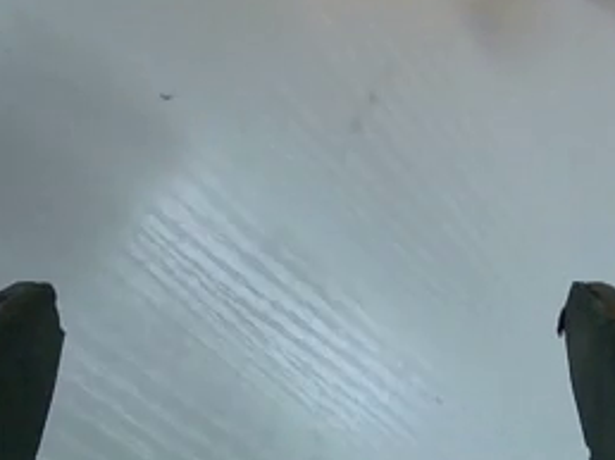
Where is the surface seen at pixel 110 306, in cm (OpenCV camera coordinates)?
(-4.3, 1.7, 21.0)

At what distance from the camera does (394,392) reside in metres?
0.251

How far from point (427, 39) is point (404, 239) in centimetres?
5.3

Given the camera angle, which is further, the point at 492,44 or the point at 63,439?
the point at 492,44

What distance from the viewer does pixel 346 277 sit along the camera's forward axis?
23.9 cm

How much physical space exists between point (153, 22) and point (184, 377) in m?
0.082

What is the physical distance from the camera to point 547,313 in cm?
27.5

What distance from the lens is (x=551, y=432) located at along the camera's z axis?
0.929 ft

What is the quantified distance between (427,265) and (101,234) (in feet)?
0.294

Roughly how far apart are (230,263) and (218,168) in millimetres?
23

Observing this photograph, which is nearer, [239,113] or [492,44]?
[239,113]

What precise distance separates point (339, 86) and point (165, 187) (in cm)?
5.1

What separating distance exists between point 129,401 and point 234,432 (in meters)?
0.029

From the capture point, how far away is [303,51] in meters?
0.223

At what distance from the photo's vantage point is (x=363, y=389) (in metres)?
0.246

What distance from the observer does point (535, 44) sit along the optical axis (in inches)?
10.13

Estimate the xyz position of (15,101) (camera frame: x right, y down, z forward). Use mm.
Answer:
(-60, -27, 193)

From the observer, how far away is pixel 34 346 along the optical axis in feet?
0.465

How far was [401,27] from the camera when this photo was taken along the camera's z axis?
235 millimetres

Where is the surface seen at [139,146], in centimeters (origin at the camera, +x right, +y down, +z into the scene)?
(-3.7, -1.9, 20.7)
